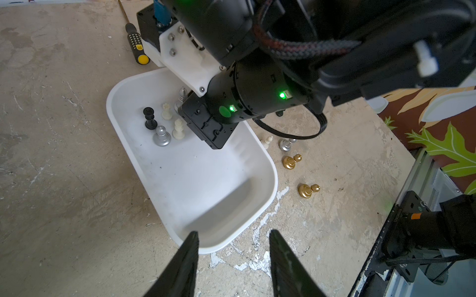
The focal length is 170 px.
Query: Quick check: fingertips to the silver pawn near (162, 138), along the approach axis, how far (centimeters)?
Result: Estimated 18.2 cm.
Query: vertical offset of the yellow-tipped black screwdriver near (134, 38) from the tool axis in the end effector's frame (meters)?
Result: Shift 0.115 m up.
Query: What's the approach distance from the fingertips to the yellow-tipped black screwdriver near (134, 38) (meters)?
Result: About 0.300 m.
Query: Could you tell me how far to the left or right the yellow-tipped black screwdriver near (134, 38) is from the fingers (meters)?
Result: Maybe 0.189 m left.
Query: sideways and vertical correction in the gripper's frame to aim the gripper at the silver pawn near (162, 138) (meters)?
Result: It's 0.118 m left and 0.023 m down.
